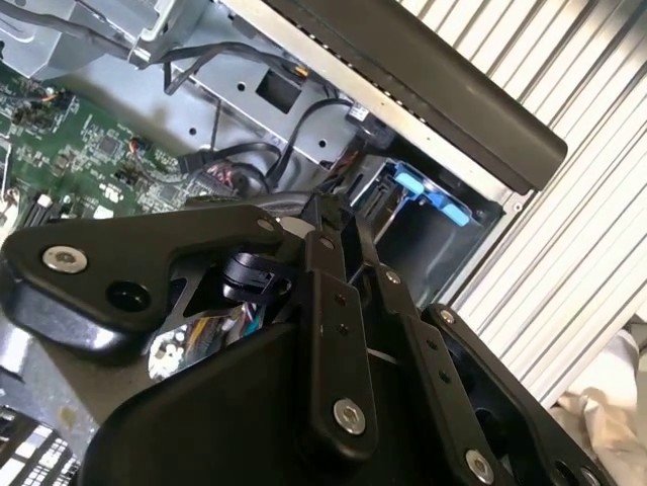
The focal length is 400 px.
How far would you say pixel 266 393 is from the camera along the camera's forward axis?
69 mm

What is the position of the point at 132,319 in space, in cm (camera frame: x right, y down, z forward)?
(-3.1, 1.3, 6.5)

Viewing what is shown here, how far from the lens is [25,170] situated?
1.048 feet

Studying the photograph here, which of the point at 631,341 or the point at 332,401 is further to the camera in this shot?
the point at 631,341

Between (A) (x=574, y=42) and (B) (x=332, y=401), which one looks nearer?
(B) (x=332, y=401)

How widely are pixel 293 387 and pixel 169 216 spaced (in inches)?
1.89

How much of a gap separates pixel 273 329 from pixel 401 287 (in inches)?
2.06

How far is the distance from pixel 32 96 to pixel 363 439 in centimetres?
36.4

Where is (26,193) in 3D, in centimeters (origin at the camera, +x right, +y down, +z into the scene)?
(-24.1, -3.9, 32.3)

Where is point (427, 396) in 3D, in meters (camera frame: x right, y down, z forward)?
(0.020, 0.030, 0.077)

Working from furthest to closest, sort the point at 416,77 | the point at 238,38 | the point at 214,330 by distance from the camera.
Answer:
the point at 214,330 > the point at 238,38 > the point at 416,77

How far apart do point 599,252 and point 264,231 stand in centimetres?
42.6

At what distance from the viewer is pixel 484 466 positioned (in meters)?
0.066

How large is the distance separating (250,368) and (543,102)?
0.390 metres

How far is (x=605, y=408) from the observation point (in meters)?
0.728

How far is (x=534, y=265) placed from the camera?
406 millimetres

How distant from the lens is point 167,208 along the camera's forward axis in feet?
1.109

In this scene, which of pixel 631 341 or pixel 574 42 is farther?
pixel 631 341

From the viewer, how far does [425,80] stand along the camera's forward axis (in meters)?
0.186

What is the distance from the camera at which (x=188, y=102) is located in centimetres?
32.9

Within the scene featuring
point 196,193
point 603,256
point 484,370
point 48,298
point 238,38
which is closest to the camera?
point 48,298

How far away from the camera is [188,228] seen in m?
0.091

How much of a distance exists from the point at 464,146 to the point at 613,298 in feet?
1.147
